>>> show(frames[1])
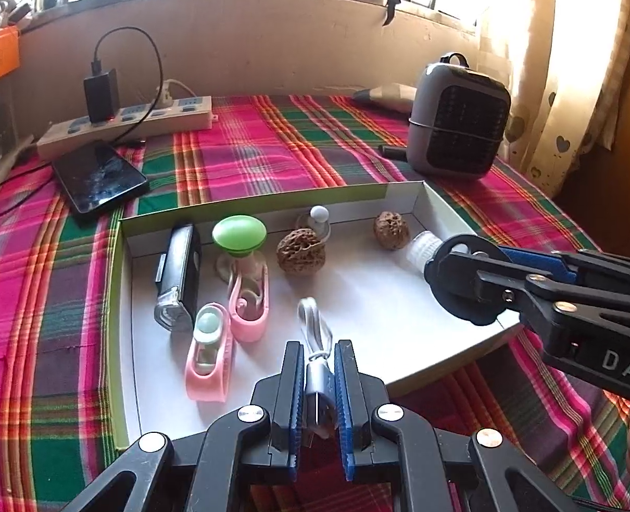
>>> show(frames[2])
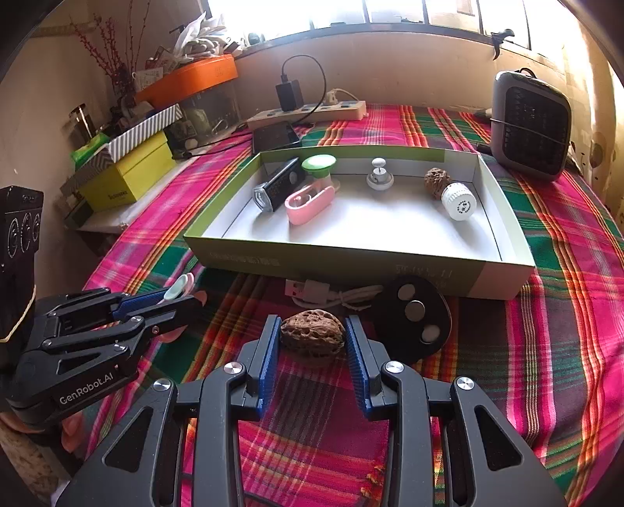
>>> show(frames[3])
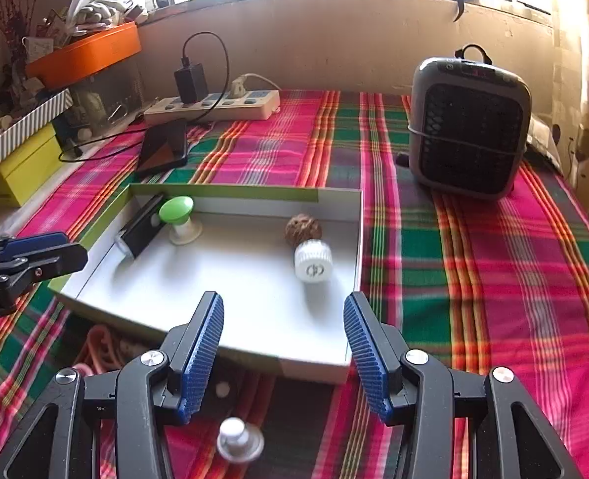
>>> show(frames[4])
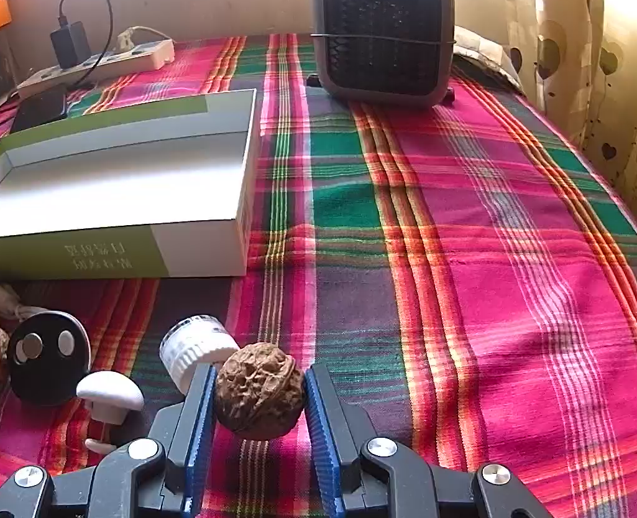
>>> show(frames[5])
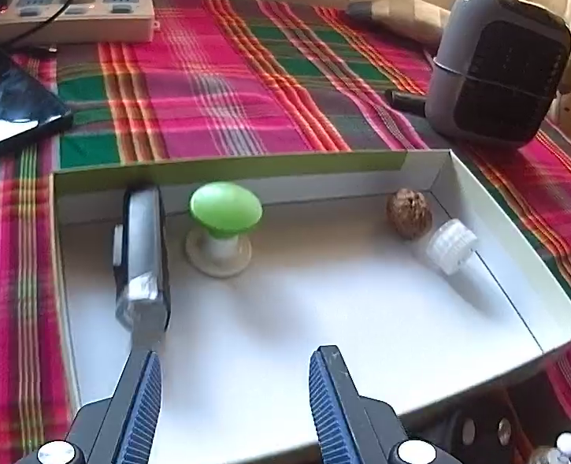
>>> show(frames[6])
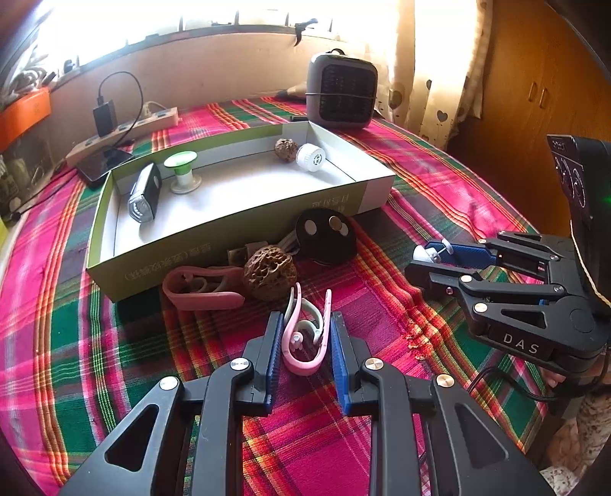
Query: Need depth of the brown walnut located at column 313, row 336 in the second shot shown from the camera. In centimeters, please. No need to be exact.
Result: approximately 11 centimetres
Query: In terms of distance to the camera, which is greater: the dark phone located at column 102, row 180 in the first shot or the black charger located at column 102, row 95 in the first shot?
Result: the black charger
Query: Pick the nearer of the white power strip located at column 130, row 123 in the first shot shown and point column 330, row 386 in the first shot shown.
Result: point column 330, row 386 in the first shot shown
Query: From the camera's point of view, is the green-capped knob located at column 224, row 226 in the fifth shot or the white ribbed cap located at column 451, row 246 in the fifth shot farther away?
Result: the white ribbed cap
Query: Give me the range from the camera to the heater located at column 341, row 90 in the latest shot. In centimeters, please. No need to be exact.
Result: approximately 29 centimetres
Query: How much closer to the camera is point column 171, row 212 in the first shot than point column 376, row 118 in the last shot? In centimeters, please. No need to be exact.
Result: 26 centimetres
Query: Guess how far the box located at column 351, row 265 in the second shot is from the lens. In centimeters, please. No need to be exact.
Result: approximately 13 centimetres
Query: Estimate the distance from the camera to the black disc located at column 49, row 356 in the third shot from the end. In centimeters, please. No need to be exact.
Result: approximately 12 centimetres
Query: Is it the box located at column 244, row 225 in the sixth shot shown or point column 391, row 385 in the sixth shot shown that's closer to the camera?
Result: point column 391, row 385 in the sixth shot shown
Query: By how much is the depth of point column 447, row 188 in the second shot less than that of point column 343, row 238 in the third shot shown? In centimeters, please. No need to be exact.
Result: 9 centimetres
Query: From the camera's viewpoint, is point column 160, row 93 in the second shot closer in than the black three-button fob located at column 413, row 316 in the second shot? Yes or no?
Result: no
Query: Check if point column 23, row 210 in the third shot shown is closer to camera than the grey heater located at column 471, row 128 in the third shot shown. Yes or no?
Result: no
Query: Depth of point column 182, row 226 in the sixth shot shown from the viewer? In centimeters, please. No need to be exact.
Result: approximately 17 centimetres
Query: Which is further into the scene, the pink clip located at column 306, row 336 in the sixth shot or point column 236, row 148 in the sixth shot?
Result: point column 236, row 148 in the sixth shot
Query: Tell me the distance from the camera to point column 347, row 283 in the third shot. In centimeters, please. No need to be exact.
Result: approximately 22 centimetres
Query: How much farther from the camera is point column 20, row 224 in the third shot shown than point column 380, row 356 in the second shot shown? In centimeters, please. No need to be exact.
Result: 24 centimetres
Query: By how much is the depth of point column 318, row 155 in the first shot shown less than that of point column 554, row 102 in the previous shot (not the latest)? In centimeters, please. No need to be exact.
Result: 19 centimetres
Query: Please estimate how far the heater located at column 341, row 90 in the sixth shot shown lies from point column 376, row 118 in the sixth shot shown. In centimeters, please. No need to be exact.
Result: approximately 21 centimetres
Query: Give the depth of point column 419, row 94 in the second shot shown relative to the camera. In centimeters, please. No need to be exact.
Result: approximately 43 centimetres
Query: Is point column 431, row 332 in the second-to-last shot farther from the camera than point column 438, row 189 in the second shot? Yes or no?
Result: yes
